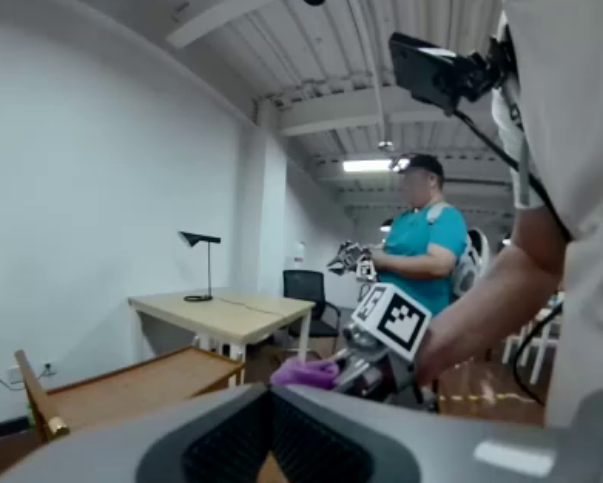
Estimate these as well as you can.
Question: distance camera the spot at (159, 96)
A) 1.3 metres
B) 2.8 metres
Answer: A) 1.3 metres

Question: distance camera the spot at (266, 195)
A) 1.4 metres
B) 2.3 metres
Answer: B) 2.3 metres

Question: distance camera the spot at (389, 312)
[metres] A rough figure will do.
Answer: 0.3 metres

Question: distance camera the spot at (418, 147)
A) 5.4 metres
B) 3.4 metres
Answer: B) 3.4 metres

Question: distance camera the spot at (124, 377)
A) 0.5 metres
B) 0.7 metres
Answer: A) 0.5 metres

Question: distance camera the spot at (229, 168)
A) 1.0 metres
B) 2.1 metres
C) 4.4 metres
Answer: B) 2.1 metres

